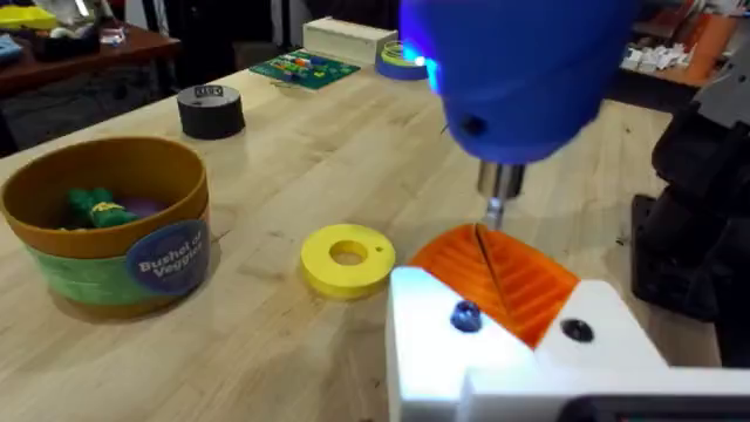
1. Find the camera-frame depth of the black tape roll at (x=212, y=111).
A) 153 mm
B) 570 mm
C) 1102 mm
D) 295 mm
B
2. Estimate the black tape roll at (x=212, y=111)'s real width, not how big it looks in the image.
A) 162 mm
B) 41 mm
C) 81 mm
C
